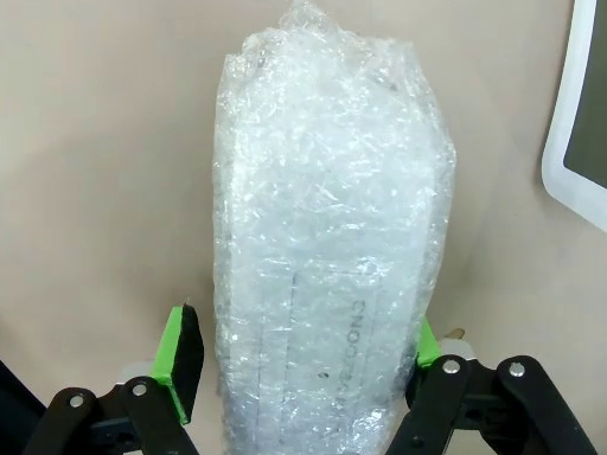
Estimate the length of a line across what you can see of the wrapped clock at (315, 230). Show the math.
Physical size ≈ 5.5 cm
Edge pixels: (213, 230), (446, 230)
Size in the image = 446 - 213 = 233 px
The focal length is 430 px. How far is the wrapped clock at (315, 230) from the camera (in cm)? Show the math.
Depth = focal length * physical size / size in the image = 430 * 5.5 / 233 = 10.2 cm
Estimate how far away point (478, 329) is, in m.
0.19
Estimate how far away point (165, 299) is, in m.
0.20
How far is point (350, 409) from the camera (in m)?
0.11
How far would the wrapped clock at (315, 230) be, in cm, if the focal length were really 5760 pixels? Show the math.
Depth = focal length * physical size / size in the image = 5760 * 5.5 / 233 = 136.0 cm
